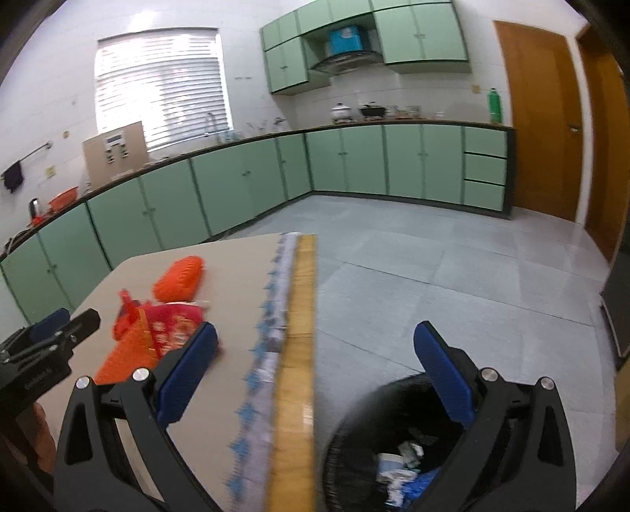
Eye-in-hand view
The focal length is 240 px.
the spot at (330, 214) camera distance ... 209.1cm
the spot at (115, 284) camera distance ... 42.2cm
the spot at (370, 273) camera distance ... 122.3cm
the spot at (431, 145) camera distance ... 170.4cm
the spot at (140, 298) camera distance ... 36.1cm
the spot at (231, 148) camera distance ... 181.8cm
